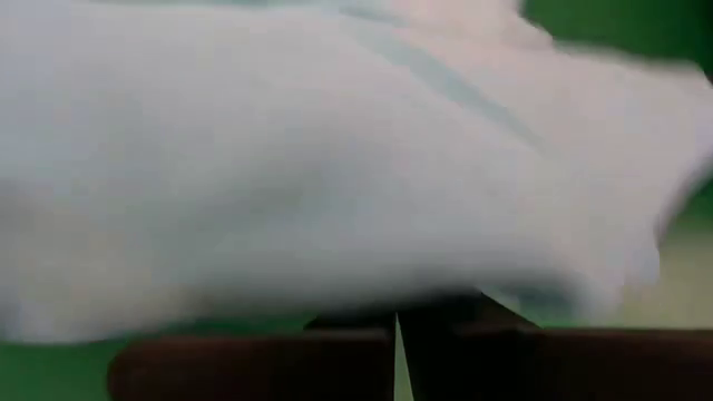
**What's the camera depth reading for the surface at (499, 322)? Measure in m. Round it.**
0.06

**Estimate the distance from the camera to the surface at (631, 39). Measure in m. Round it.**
0.18

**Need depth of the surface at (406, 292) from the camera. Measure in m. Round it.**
0.08

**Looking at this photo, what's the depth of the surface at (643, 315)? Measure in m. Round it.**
0.17

